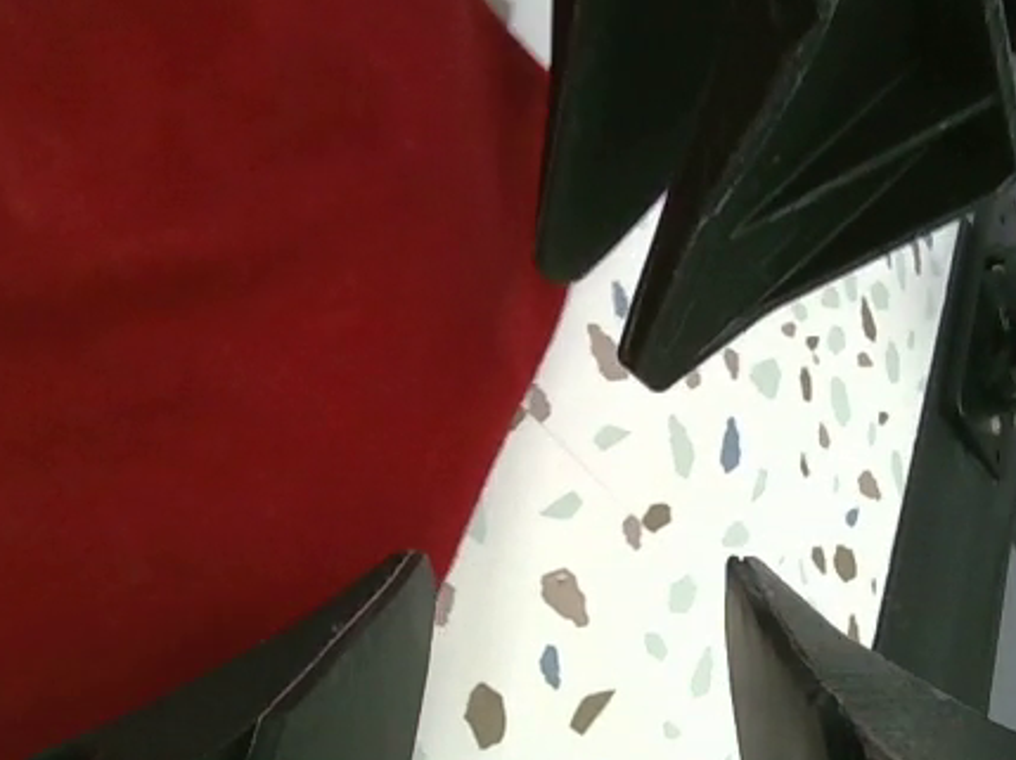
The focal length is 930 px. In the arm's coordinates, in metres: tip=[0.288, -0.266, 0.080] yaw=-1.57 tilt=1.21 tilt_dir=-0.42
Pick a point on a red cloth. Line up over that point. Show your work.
Red cloth: at (140, 247)
Going straight down, the gripper lands at: (358, 573)
Gap right in the picture: about -0.049 m
Gap up in the picture: about 0.057 m
Picture right, in the arm's axes = (cos(yaw), sin(yaw)) = (cos(-1.57), sin(-1.57)) = (0.001, -1.000)
Picture up, in the arm's axes = (-sin(yaw), cos(yaw)) = (1.000, 0.001)
Move = gap right * picture right + gap up * picture up = -0.049 * (0.001, -1.000) + 0.057 * (1.000, 0.001) = (0.057, 0.049) m
Target = tip + move = (0.288, -0.266) + (0.057, 0.049) = (0.345, -0.217) m
Distance to move = sqrt(0.057^2 + 0.049^2) = 0.075 m
Already lined up (within 0.02 m)? 0.075 >= 0.02, so no
